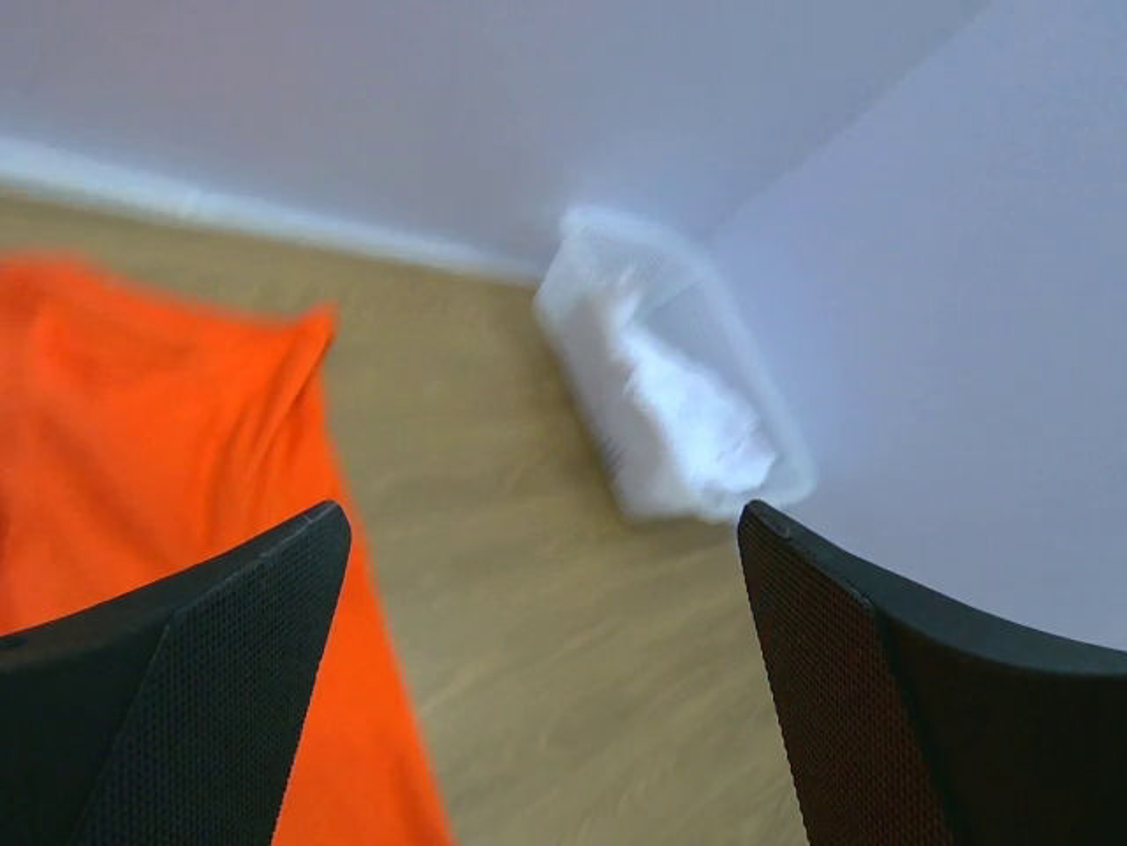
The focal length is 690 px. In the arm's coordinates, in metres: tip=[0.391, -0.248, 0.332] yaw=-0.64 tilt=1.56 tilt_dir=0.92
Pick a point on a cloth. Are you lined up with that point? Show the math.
Cloth: at (162, 422)
Spot straight below the gripper: (138, 779)
Error right in the image ~ -0.059 m (as if seen from straight overhead; perspective puts the point's pixel right of the landing spot)
Error up in the image ~ 0.188 m
Image right, in the arm's axes = (cos(yaw), sin(yaw)) = (cos(-0.64), sin(-0.64)) = (0.802, -0.597)
Image up, in the arm's axes = (-sin(yaw), cos(yaw)) = (0.597, 0.802)
Move = error right * image right + error up * image up = -0.059 * (0.802, -0.597) + 0.188 * (0.597, 0.802) = (0.065, 0.186) m
Goal = tip + move = (0.391, -0.248) + (0.065, 0.186) = (0.456, -0.062) m
Length of the move = sqrt(0.065**2 + 0.186**2) = 0.197 m
Lined up (within 0.02 m)? 0.197 >= 0.02, so no
